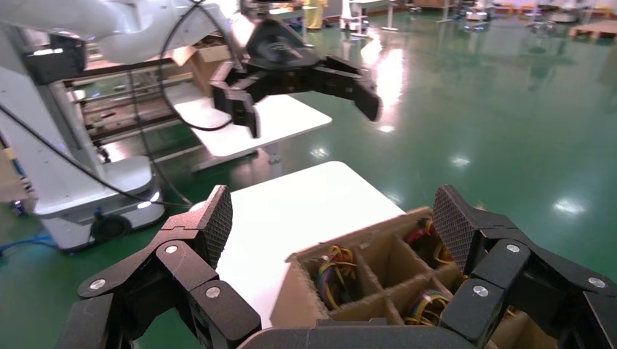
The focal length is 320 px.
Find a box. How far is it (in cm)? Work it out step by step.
Position in the image: (395, 275)
Edge pixels: (270, 317), (424, 261)
Apparent size = √((424 - 270)² + (317 - 261)²) = 164 px
Physical size ≈ 25.7 cm
Distance = focal length × physical size / apparent size = 320 × 25.7 / 164 = 50.1 cm
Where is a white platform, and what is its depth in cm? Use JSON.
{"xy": [309, 206], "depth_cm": 104.7}
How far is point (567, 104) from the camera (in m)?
3.33
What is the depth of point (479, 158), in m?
2.61
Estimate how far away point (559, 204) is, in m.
2.09
